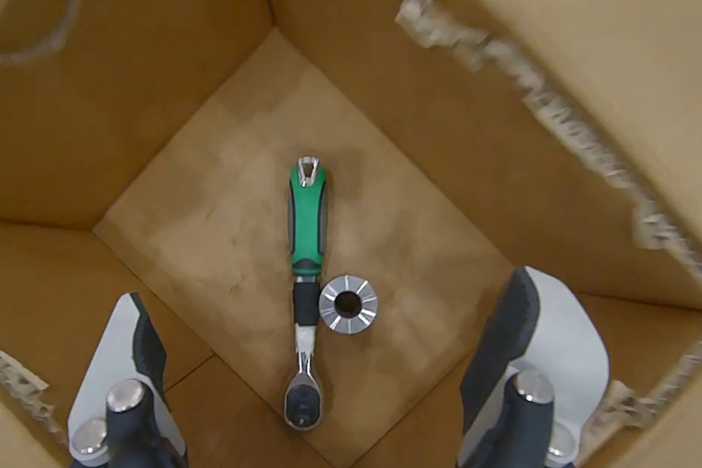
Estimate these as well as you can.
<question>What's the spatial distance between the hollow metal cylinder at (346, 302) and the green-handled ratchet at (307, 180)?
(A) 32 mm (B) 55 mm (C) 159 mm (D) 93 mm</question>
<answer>(D)</answer>
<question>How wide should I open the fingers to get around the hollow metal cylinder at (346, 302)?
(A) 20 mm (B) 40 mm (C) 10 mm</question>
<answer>(B)</answer>
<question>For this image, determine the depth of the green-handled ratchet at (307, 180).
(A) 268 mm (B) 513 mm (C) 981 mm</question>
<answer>(A)</answer>
